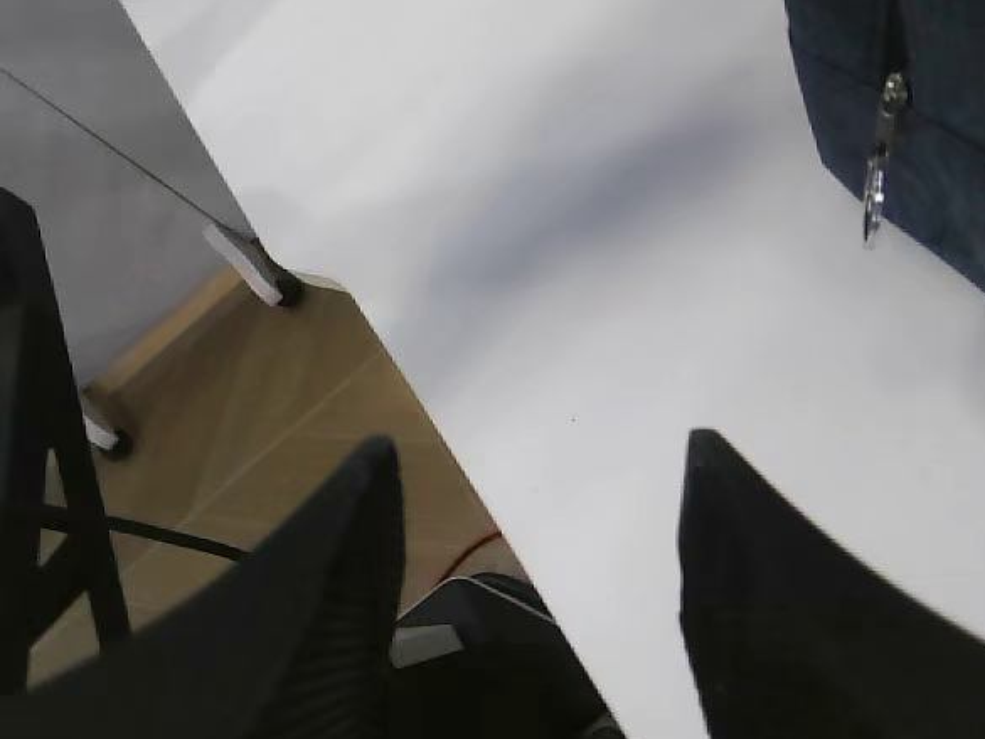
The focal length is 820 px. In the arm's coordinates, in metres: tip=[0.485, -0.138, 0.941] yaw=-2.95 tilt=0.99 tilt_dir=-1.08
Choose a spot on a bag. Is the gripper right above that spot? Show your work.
Bag: at (967, 95)
Spot straight below the gripper: (751, 634)
Offset right in the image ≈ 0.083 m
Offset up in the image ≈ 0.098 m
Image right, in the arm's axes = (cos(yaw), sin(yaw)) = (cos(-2.95), sin(-2.95)) = (-0.982, -0.190)
Image up, in the arm's axes = (-sin(yaw), cos(yaw)) = (0.190, -0.982)
Move = offset right × image right + offset up × image up = 0.083 × (-0.982, -0.190) + 0.098 × (0.190, -0.982) = (-0.063, -0.112) m
Goal = tip + move = (0.485, -0.138) + (-0.063, -0.112) = (0.422, -0.250) m
Distance to move = √((-0.063)² + (-0.112)²) = 0.129 m
Lined up (within 0.02 m)? 0.129 ≥ 0.02, so no
